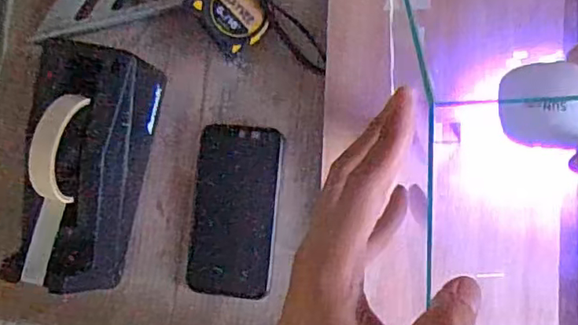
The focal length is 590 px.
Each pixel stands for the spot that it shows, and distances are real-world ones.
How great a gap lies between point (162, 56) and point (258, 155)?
128 millimetres

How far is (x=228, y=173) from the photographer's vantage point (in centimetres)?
54.2

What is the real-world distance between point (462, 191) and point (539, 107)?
112 mm

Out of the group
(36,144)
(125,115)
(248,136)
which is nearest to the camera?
(36,144)

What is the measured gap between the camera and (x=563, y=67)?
0.414 m

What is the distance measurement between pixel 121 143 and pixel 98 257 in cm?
9.6

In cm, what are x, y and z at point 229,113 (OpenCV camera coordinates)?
(-5.5, -4.6, 54.5)

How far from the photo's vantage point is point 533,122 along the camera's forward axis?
41.6 cm

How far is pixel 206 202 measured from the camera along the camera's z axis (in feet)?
1.783

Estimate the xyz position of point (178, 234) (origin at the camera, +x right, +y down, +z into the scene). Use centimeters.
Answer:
(-10.2, 6.6, 54.4)

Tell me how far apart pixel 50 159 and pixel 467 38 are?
349 millimetres

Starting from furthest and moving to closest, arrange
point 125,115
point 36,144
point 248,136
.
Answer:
point 248,136
point 125,115
point 36,144

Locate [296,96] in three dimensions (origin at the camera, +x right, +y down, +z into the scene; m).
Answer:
(0.006, -0.059, 0.523)

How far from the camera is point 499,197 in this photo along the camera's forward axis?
19.64 inches

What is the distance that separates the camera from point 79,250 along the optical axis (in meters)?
0.475

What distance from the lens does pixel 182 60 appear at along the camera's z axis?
54.3cm

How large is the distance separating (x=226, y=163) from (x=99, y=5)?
0.614ft

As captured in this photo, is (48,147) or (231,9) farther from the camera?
(231,9)

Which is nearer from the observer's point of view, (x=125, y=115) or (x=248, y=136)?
(x=125, y=115)

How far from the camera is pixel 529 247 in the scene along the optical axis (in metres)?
0.494

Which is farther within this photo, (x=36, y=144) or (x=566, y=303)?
(x=566, y=303)

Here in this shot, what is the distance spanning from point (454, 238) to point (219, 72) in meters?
0.258

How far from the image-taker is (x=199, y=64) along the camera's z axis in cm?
54.7
